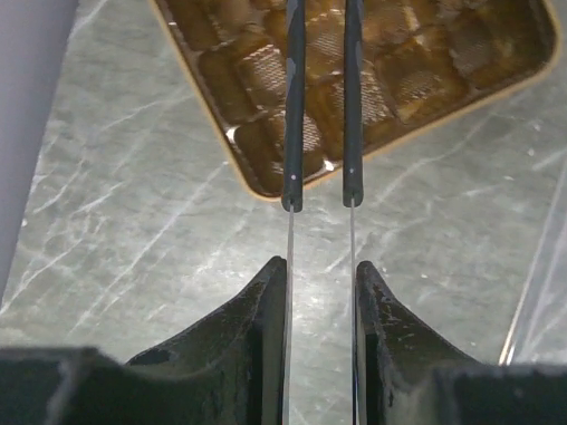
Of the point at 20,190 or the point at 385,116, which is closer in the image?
the point at 385,116

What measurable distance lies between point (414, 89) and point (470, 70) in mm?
34

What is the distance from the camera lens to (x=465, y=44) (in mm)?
273

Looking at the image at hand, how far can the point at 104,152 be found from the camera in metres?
0.342

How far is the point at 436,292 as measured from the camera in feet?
1.030

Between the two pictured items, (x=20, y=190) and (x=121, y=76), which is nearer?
(x=121, y=76)

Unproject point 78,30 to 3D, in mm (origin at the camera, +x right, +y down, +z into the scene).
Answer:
(-131, -118, 329)

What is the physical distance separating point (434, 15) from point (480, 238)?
14.2 centimetres

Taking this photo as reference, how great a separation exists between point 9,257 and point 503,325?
355 millimetres

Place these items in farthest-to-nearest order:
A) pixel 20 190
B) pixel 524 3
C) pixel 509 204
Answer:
pixel 20 190, pixel 509 204, pixel 524 3

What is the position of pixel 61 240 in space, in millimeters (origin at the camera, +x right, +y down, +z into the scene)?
(-155, 20, 362)

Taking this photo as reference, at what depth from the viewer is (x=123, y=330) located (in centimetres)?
36.6

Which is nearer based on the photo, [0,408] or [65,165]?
[0,408]

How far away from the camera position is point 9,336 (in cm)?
38.6

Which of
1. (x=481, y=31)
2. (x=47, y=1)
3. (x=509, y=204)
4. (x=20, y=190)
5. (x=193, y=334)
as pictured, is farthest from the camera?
(x=20, y=190)

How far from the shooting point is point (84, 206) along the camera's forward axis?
1.158ft

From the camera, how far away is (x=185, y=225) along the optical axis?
341 millimetres

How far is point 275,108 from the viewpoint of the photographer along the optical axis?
30.5cm

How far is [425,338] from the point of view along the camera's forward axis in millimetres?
83

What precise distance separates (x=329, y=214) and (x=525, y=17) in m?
0.163

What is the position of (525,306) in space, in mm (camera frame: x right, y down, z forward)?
(161, 63, 303)

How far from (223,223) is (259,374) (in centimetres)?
24.3

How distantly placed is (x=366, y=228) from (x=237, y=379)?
24.7 centimetres
